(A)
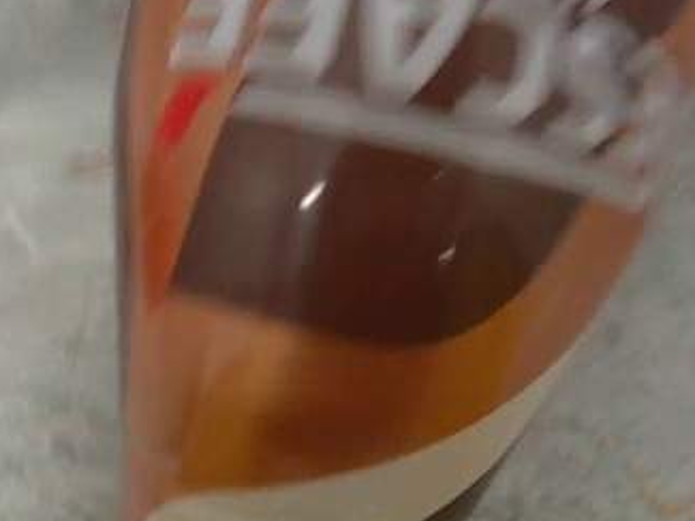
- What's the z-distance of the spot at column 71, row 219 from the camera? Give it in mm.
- Around 119 millimetres
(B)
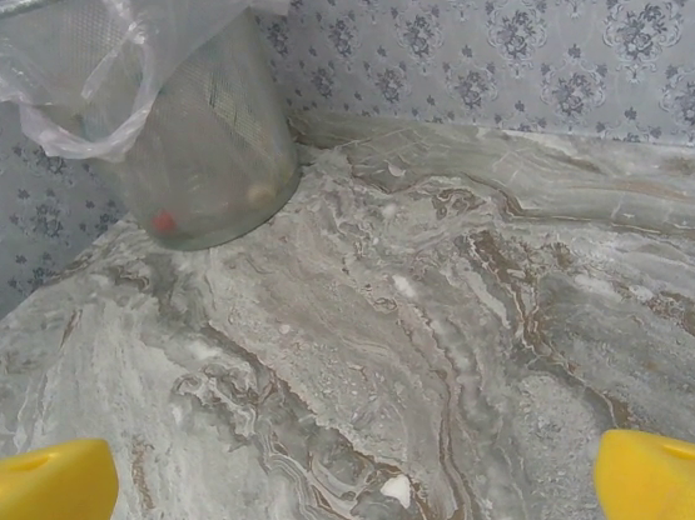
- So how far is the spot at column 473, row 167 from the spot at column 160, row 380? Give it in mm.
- Around 384 millimetres
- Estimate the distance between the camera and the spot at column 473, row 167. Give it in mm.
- Around 533 millimetres
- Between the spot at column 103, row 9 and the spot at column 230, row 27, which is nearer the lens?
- The spot at column 103, row 9
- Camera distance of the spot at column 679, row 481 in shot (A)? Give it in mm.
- Around 115 millimetres
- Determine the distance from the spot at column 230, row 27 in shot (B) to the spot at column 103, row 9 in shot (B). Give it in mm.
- Around 115 millimetres
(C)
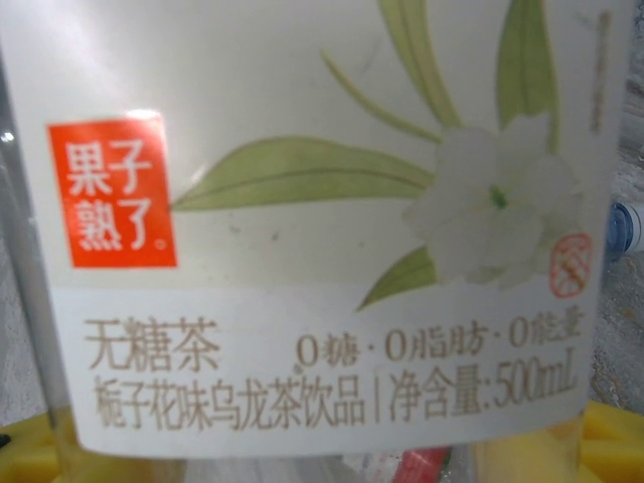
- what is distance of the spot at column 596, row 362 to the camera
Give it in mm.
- Around 243 millimetres
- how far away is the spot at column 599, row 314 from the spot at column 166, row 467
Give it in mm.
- Around 289 millimetres
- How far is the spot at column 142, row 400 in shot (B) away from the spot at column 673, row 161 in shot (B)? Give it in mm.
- Around 535 millimetres
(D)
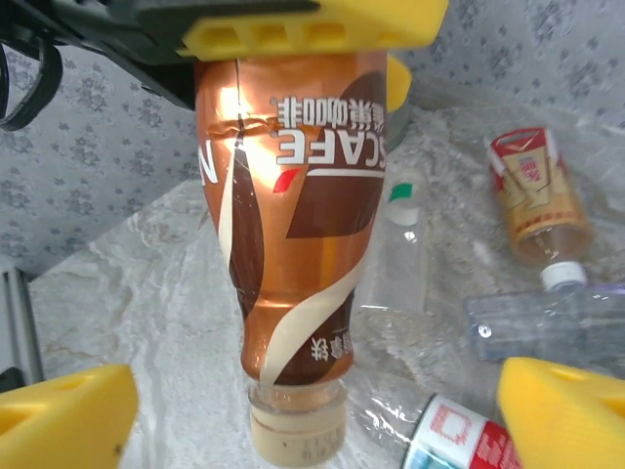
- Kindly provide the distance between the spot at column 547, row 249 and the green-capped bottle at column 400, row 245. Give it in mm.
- Around 146 millimetres
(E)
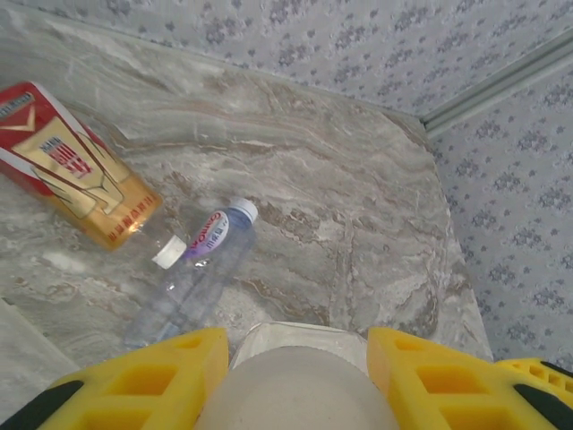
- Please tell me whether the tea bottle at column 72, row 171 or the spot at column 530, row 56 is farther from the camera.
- The spot at column 530, row 56
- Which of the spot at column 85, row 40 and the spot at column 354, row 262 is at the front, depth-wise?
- The spot at column 85, row 40
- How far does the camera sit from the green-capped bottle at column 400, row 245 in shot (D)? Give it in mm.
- Around 429 millimetres
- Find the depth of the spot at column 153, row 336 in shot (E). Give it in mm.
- Around 326 millimetres
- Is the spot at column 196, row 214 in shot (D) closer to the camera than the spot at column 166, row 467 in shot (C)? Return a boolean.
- False
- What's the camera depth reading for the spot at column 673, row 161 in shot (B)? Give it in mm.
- Around 456 millimetres
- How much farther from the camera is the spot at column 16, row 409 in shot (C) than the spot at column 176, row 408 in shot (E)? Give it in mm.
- 222 millimetres
